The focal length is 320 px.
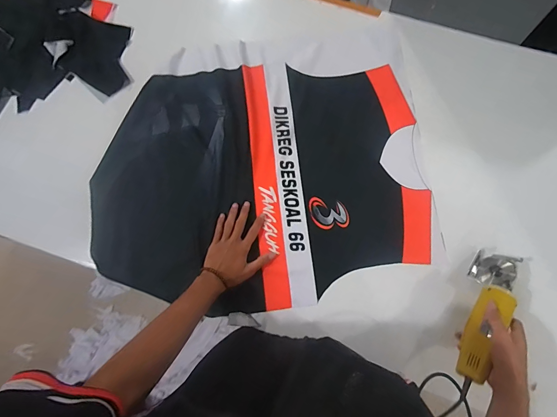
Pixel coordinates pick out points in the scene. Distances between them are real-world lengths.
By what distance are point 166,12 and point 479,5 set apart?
87.4cm

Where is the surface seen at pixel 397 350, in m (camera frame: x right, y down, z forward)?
(0.240, 0.284, 0.616)

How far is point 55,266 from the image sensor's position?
175.0 cm

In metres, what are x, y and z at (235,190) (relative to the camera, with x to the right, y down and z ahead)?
(-0.089, -0.040, 0.713)

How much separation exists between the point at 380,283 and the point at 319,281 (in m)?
0.127

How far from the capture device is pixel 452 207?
0.639 m

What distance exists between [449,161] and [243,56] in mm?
532

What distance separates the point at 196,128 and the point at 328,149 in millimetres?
307

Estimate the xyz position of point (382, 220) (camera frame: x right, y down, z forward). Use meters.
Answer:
(0.226, 0.025, 0.661)

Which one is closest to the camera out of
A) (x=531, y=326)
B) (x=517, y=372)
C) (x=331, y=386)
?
(x=331, y=386)

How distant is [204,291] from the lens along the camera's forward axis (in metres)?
0.617

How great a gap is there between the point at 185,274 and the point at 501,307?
60.6 centimetres

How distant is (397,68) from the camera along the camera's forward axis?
70.2 cm

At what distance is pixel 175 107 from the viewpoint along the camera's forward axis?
0.759 meters

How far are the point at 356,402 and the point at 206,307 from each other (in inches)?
14.30

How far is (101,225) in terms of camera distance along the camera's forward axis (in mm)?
730

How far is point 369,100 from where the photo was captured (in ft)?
2.313

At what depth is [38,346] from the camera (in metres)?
1.667

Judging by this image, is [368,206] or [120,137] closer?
[368,206]

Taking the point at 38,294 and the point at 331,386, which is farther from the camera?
the point at 38,294

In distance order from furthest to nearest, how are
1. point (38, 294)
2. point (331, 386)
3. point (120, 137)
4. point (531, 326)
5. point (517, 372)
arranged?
point (38, 294)
point (120, 137)
point (531, 326)
point (517, 372)
point (331, 386)

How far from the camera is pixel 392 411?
1.021 feet

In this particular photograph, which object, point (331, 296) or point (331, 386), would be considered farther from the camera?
point (331, 296)
